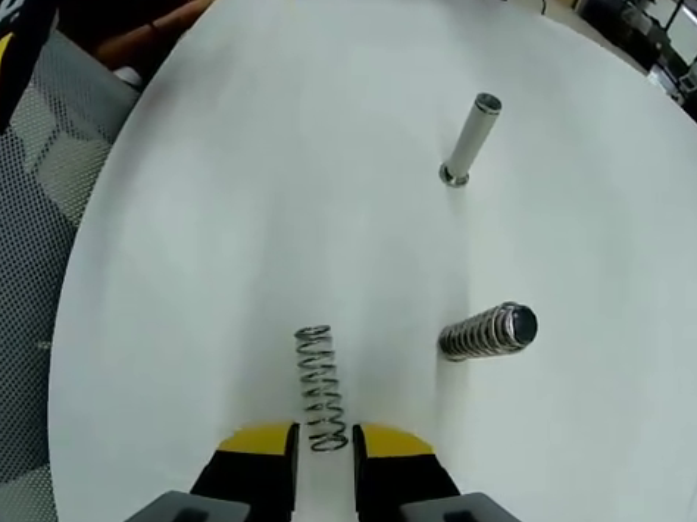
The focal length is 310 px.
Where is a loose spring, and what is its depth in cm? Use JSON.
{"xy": [321, 388], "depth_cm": 12.7}
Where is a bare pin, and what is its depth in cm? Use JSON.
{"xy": [469, 137], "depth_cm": 11.6}
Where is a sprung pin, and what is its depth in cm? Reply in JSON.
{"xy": [487, 333], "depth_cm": 8.7}
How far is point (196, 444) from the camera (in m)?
0.12
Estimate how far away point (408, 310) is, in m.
0.13
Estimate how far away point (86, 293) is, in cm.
14.8
